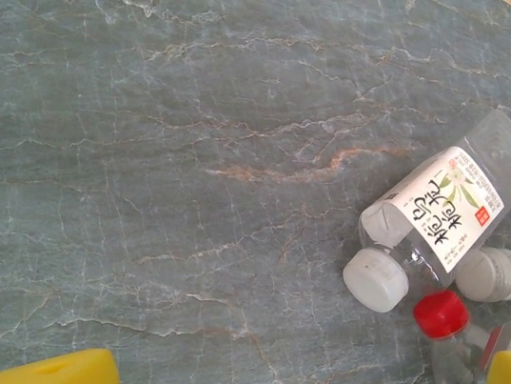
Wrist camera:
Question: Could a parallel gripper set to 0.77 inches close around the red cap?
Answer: No

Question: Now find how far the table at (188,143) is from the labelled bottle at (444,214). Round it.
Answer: 7 inches

